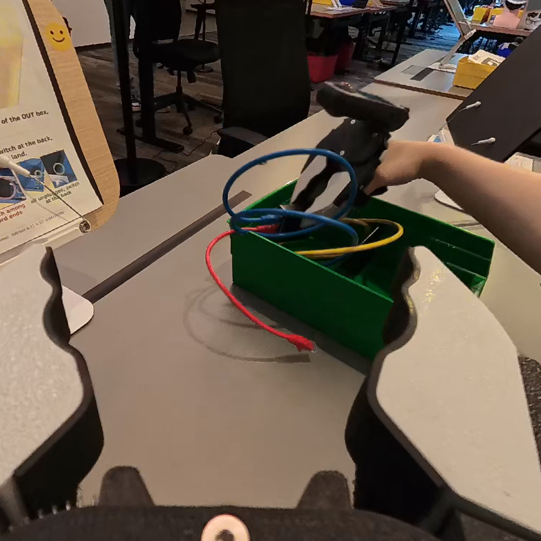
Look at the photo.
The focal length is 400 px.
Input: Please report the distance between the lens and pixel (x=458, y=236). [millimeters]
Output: It's roughly 569mm from the lens.
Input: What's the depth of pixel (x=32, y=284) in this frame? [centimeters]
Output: It's roughly 9.4cm from the lens.
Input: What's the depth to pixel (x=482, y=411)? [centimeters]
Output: Around 7.5cm.
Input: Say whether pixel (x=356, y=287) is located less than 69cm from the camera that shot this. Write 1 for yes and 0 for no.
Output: 1
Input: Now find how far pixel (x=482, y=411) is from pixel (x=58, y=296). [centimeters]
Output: Looks like 9.4cm.
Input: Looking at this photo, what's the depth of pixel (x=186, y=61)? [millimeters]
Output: About 2651mm.
